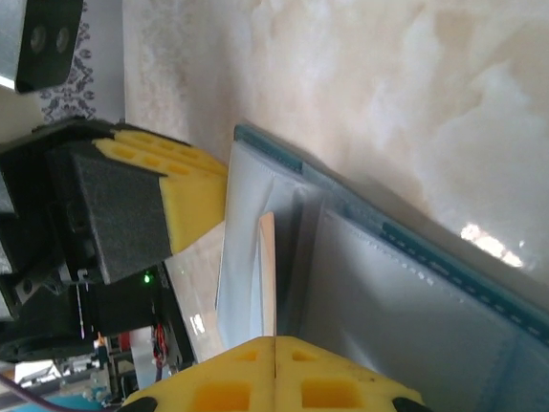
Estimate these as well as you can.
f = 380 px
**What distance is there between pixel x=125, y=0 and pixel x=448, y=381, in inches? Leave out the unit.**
19.0

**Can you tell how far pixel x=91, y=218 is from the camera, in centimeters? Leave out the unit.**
15.3

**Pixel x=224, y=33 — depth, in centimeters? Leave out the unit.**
17.9

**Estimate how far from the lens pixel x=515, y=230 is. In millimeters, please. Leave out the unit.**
68

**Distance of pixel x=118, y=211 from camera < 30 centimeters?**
yep

